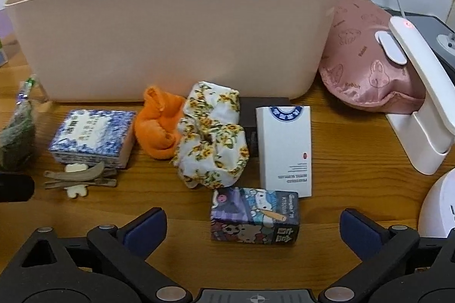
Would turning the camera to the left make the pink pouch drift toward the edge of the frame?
Yes.
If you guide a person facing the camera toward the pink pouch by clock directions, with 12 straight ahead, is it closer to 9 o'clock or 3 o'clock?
9 o'clock.
